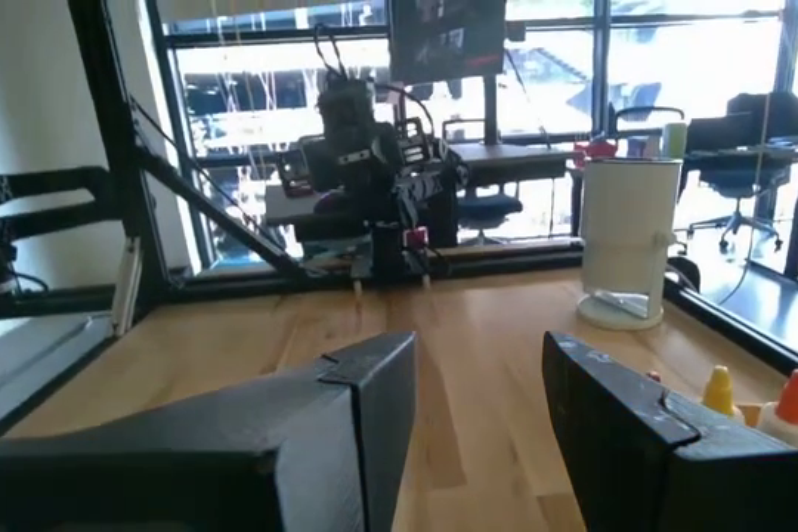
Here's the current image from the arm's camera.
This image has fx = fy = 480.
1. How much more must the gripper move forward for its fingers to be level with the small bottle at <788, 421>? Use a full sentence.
The along-axis distance from the fingertips to the small bottle at <788, 421> works out to 9.6 cm.
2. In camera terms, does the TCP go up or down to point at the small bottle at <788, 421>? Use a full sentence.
For pointing at the small bottle at <788, 421>, the required shift in the wrist image is down.
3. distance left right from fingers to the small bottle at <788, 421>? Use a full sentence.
The left/right gap between the gripper fingers and the small bottle at <788, 421> measures 16.0 cm right.
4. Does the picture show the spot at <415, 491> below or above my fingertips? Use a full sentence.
The spot at <415, 491> appears below the fingertips in the picture.
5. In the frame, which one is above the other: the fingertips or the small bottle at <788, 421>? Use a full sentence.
The fingertips appear above the small bottle at <788, 421> in the frame.
